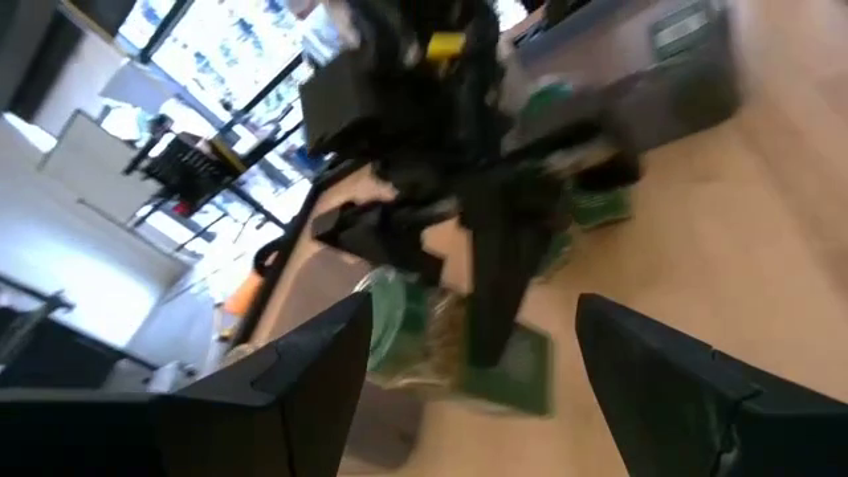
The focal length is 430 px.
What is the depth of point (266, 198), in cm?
324.6
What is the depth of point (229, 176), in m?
2.646
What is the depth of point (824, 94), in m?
0.275
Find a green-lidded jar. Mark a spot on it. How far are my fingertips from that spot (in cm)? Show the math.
Where the fingertips would meet: at (467, 317), depth: about 11.0 cm
Green-lidded jar: at (419, 337), depth: about 15.6 cm
Ahead = object depth - fingertip depth = 15.6 - 11.0 = 4.6 cm
Right of the fingertips: about -1.3 cm
Down from the fingertips: about 1.5 cm
Distance = sqrt(ahead^2 + right^2 + down^2) = sqrt(4.6^2 + (-1.3)^2 + 1.5^2) = 5.0 cm
